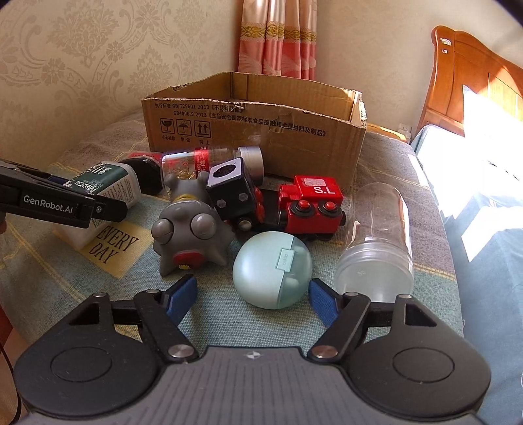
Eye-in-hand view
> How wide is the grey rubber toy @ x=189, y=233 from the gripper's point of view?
Something like 2.1 inches.
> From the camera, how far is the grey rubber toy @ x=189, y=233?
The camera is 6.1 inches from the grey rubber toy @ x=189, y=233.
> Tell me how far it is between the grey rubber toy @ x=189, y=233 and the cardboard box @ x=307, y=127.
They're about 5.6 inches apart.
